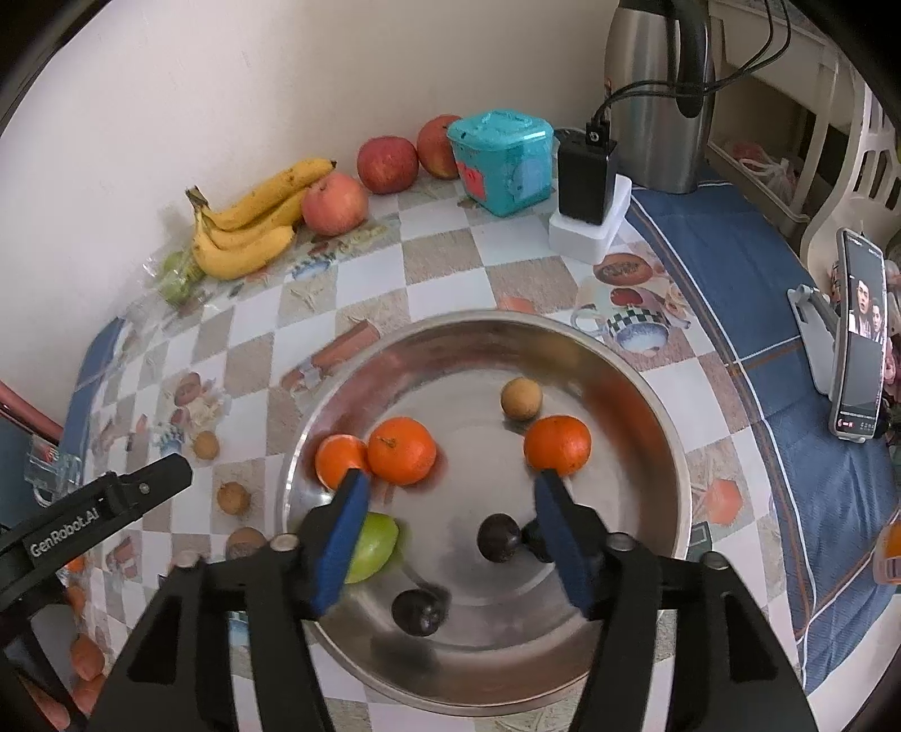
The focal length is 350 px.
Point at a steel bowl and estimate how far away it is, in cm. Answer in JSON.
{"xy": [511, 646], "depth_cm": 15.2}
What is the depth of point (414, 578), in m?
0.182
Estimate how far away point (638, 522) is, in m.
0.162
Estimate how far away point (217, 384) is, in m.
0.288
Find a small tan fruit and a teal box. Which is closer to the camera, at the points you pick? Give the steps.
Small tan fruit: at (521, 397), depth: about 19.8 cm
Teal box: at (502, 148), depth: about 23.1 cm
Compare the depths: 19.8 < 23.1
Answer: small tan fruit
